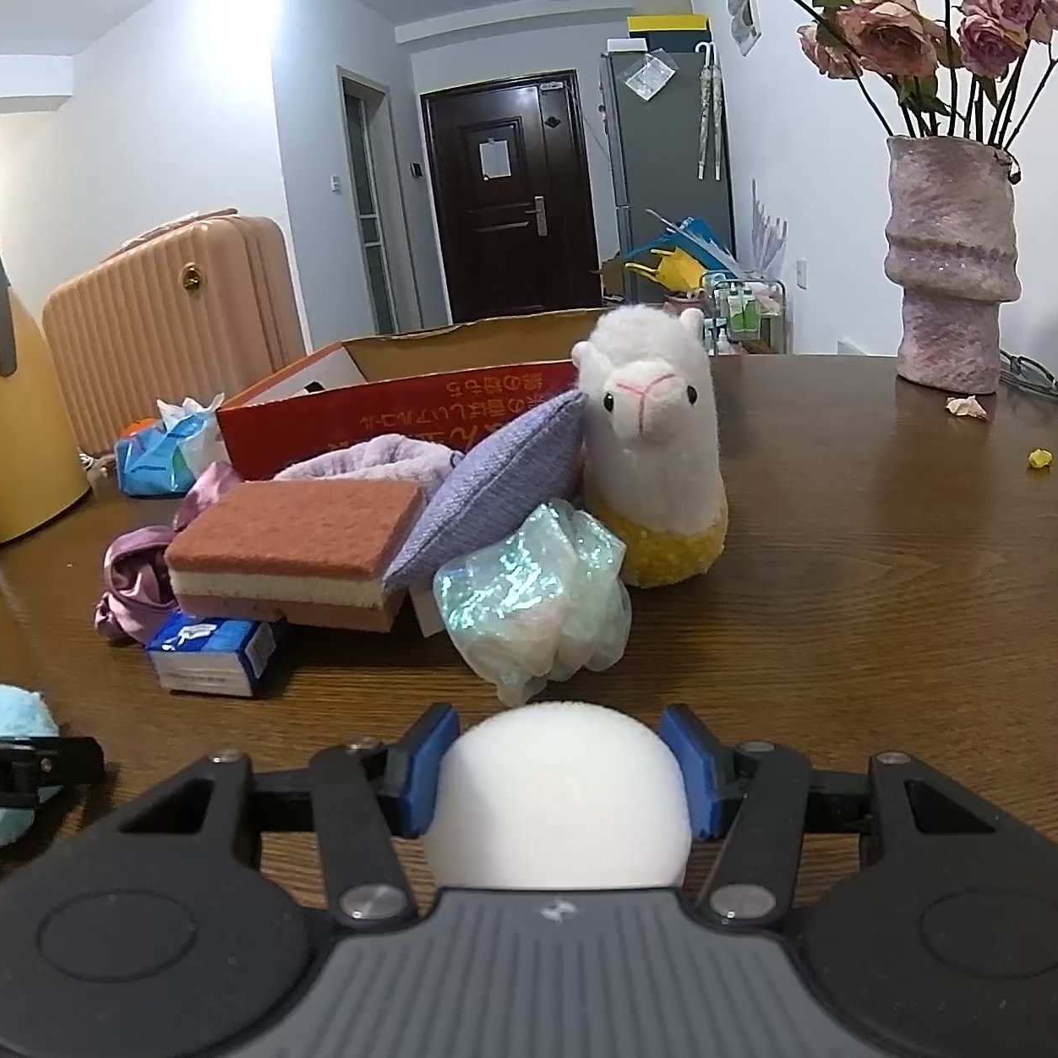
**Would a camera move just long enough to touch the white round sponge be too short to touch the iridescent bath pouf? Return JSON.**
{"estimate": "yes"}

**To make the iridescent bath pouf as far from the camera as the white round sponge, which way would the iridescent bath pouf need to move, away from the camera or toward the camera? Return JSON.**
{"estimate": "toward the camera"}

